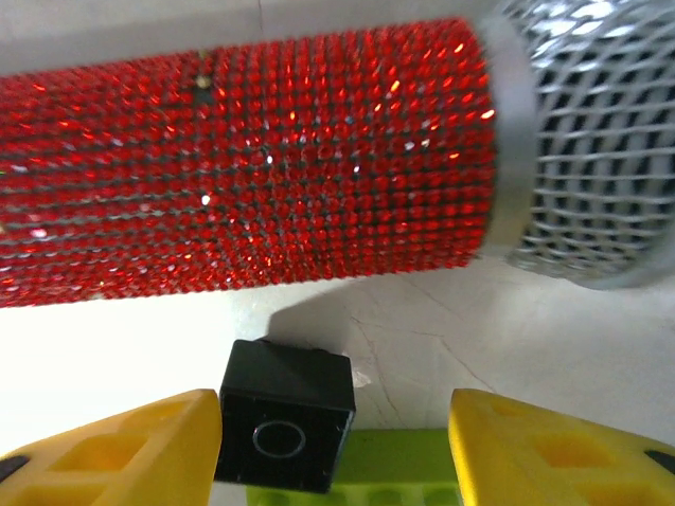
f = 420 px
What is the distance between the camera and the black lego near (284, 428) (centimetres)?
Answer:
Roughly 9.6 cm.
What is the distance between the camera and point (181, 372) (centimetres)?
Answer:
Roughly 12.0 cm.
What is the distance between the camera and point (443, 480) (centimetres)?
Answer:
Roughly 11.6 cm.
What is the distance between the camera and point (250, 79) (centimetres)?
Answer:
Roughly 5.4 cm.
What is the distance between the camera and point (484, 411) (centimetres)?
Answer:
Roughly 7.7 cm.
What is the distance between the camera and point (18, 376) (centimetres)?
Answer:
Roughly 11.9 cm.
